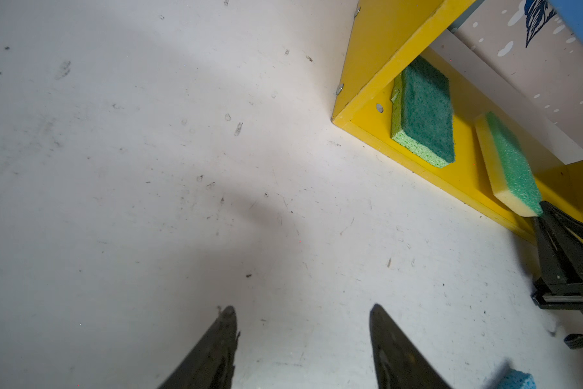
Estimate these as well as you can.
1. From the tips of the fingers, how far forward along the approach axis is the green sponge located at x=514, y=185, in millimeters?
roughly 149 millimeters
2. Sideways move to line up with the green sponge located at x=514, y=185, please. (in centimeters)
23 centimeters to the right
